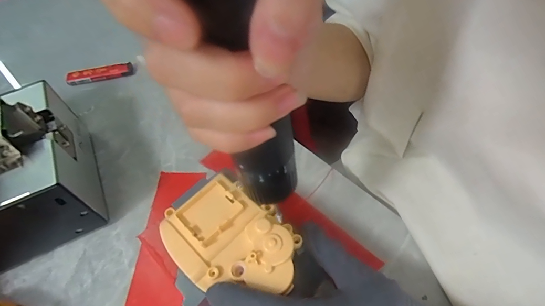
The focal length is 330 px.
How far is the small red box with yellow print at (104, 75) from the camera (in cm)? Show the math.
Edge pixels: (65, 79), (134, 68)
Real size ≈ 8.8 cm
Size in the image = √((134 − 65)² + (79 − 68)²) = 70 px
Distance = focal length × real size / size in the image = 330 × 8.8 / 70 = 41.5 cm
